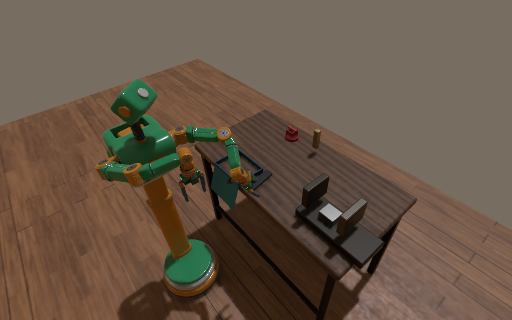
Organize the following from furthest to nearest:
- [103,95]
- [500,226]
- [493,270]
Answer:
[103,95] → [500,226] → [493,270]

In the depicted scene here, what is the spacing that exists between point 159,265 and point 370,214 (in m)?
1.697

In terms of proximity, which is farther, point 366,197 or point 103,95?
point 103,95

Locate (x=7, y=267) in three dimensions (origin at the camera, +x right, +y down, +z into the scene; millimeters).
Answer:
(-2065, 893, 2331)

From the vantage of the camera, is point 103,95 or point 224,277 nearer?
point 224,277

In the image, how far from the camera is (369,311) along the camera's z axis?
1.951 meters

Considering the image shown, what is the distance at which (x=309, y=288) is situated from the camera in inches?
82.17

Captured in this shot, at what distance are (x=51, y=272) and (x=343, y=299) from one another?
2308 millimetres

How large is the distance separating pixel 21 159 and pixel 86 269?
6.644 feet

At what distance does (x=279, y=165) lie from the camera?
1.817 meters

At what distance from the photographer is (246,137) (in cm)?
205.5

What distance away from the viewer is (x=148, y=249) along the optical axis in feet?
7.852

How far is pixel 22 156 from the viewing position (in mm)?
3424

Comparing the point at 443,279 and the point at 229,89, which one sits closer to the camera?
the point at 443,279

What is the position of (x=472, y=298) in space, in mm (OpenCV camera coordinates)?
(1530, 979, 1982)

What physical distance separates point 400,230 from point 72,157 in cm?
362.8

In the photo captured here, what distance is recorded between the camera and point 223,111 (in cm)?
396.7

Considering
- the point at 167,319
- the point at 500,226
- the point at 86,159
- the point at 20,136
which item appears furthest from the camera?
the point at 20,136

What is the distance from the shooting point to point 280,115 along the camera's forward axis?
3.823 metres

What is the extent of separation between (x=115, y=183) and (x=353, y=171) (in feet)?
8.081

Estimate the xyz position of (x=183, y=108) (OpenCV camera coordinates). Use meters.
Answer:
(-1.054, -0.749, 4.079)

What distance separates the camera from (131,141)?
1281 mm

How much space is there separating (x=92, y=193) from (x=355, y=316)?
2.676m
